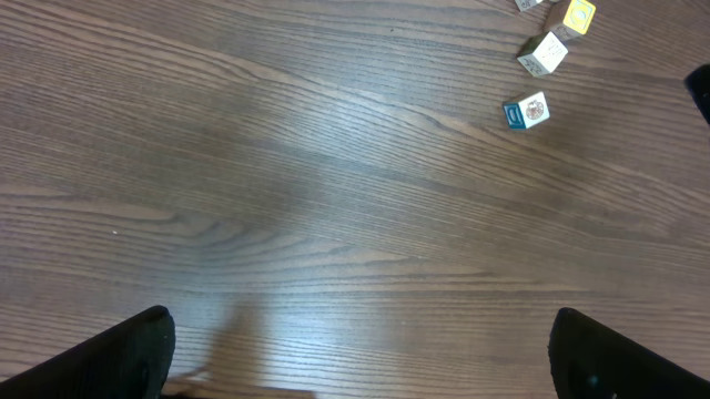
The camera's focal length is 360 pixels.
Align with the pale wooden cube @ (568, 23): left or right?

right

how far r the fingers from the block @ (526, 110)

approx. 14.0 inches

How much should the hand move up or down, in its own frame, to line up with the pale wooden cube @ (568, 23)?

up by 2.9 inches

